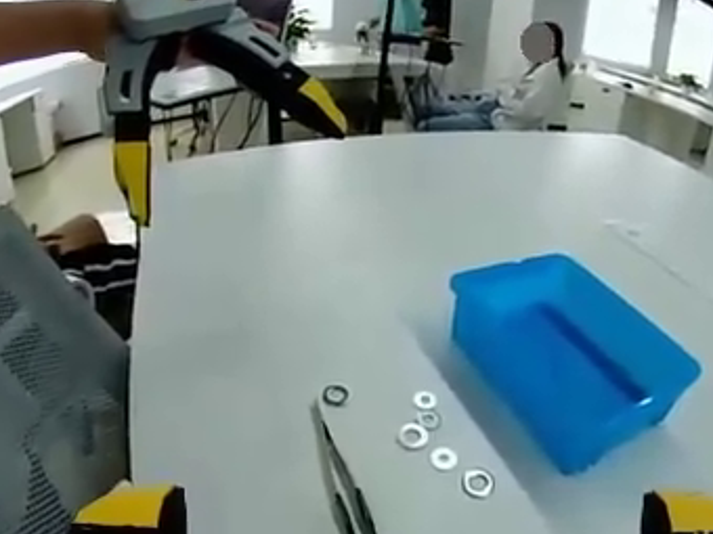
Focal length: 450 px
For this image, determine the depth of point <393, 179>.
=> approx. 64.3 cm
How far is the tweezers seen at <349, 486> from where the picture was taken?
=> approx. 23.5 cm
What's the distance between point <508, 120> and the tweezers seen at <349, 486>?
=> approx. 215.7 cm
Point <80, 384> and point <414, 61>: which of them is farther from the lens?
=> point <414, 61>
